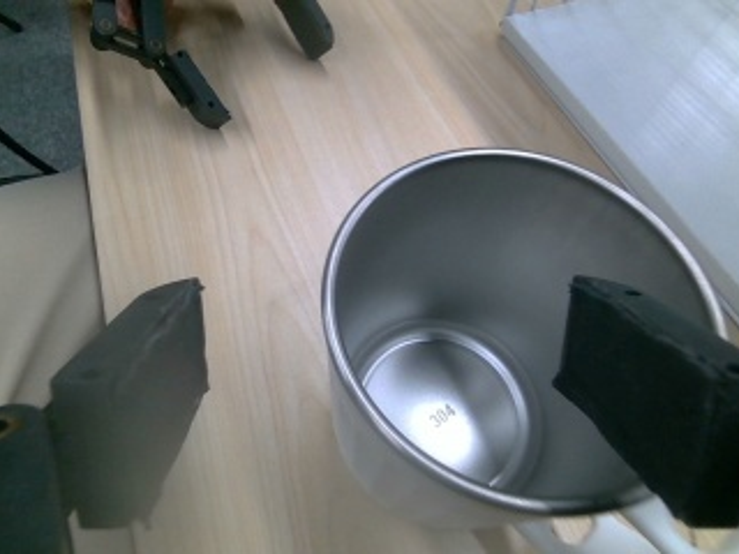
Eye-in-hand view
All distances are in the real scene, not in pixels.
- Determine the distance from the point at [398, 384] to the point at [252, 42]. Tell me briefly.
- The distance is about 23.9 cm.
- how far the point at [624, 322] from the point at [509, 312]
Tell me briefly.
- Close to 8.2 cm.
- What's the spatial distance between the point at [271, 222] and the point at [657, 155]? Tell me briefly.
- That's roughly 19.1 cm.
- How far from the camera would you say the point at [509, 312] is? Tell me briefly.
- 16.5 cm from the camera.
